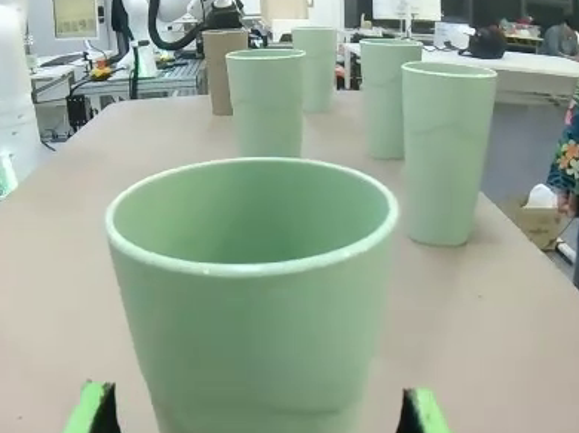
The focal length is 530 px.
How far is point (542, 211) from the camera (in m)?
2.081
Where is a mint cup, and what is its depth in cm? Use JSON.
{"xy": [238, 295], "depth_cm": 12.8}
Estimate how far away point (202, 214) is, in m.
0.202
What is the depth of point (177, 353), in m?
0.144
